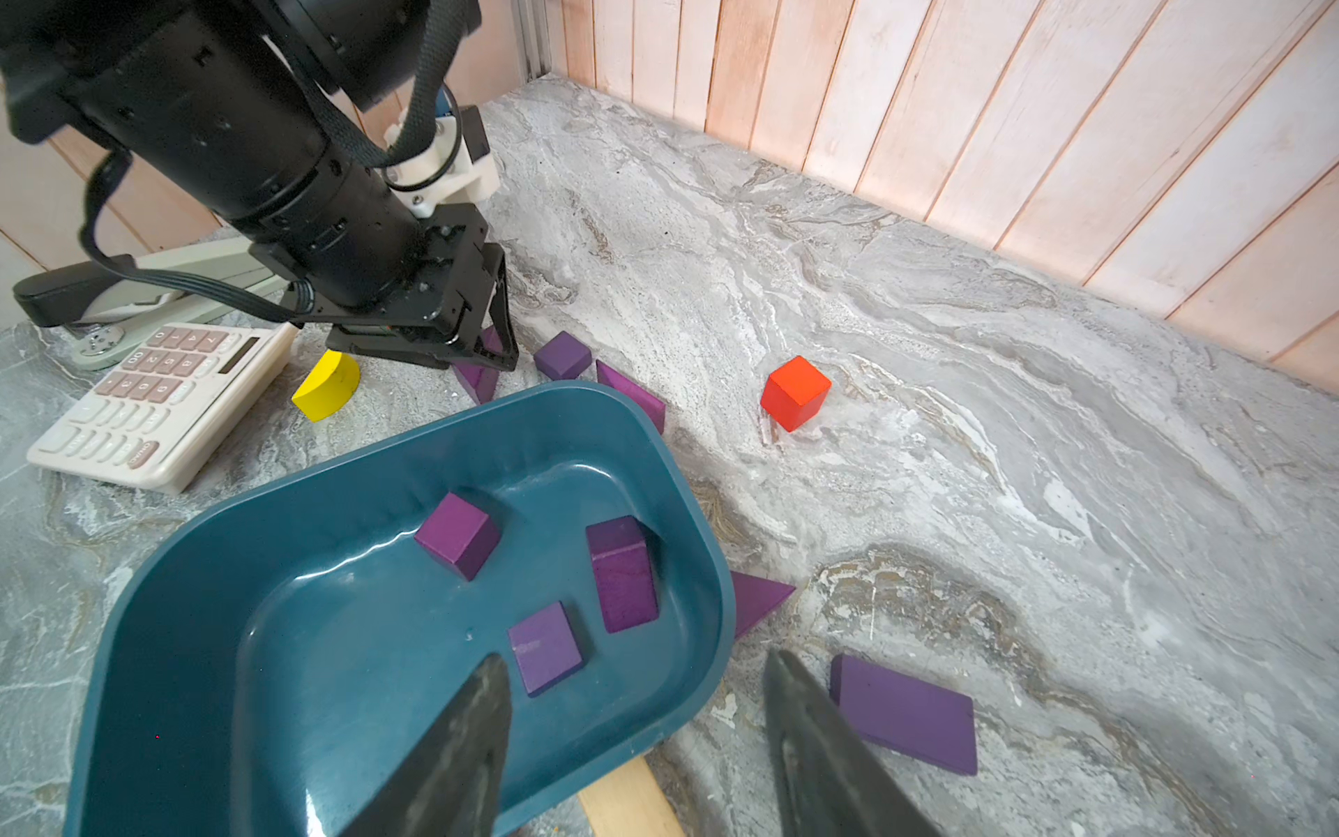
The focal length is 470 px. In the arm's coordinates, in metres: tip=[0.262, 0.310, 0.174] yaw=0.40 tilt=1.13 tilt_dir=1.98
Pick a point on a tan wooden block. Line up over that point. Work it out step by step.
Tan wooden block: pixel (631, 796)
Going straight down, the gripper lands at: (647, 736)
Gap right in the picture ≈ -0.007 m
Gap up in the picture ≈ -0.016 m
Picture right, in the arm's axes = (cos(yaw), sin(yaw)) = (cos(0.40), sin(0.40)) = (0.921, 0.389)
Picture up, in the arm's axes = (-sin(yaw), cos(yaw)) = (-0.389, 0.921)
Move = gap right * picture right + gap up * picture up = -0.007 * (0.921, 0.389) + (-0.016) * (-0.389, 0.921) = (0.000, -0.017) m
New position = tip + move = (0.262, 0.310) + (0.000, -0.017) = (0.262, 0.293) m
Distance to move = sqrt(0.000^2 + (-0.017)^2) = 0.017 m
Lined up to begin with (within 0.02 m)? 0.017 < 0.02, so yes
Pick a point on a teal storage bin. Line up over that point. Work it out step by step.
Teal storage bin: pixel (326, 651)
Going straight down, the gripper lands at: (647, 736)
Gap right in the picture ≈ -0.171 m
Gap up in the picture ≈ 0.041 m
Picture right, in the arm's axes = (cos(yaw), sin(yaw)) = (cos(0.40), sin(0.40)) = (0.921, 0.389)
Picture up, in the arm's axes = (-sin(yaw), cos(yaw)) = (-0.389, 0.921)
Move = gap right * picture right + gap up * picture up = -0.171 * (0.921, 0.389) + 0.041 * (-0.389, 0.921) = (-0.173, -0.029) m
New position = tip + move = (0.262, 0.310) + (-0.173, -0.029) = (0.089, 0.281) m
Distance to move = sqrt((-0.173)^2 + (-0.029)^2) = 0.175 m
Lined up to begin with (within 0.02 m)? 0.175 >= 0.02, so no
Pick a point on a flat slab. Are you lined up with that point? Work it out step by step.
Flat slab: pixel (902, 715)
Going straight down, the gripper lands at: (647, 736)
Gap right in the picture ≈ 0.119 m
Gap up in the picture ≈ 0.014 m
Picture right, in the arm's axes = (cos(yaw), sin(yaw)) = (cos(0.40), sin(0.40)) = (0.921, 0.389)
Picture up, in the arm's axes = (-sin(yaw), cos(yaw)) = (-0.389, 0.921)
Move = gap right * picture right + gap up * picture up = 0.119 * (0.921, 0.389) + 0.014 * (-0.389, 0.921) = (0.104, 0.059) m
New position = tip + move = (0.262, 0.310) + (0.104, 0.059) = (0.366, 0.369) m
Distance to move = sqrt(0.104^2 + 0.059^2) = 0.120 m
Lined up (within 0.02 m)? 0.120 >= 0.02, so no
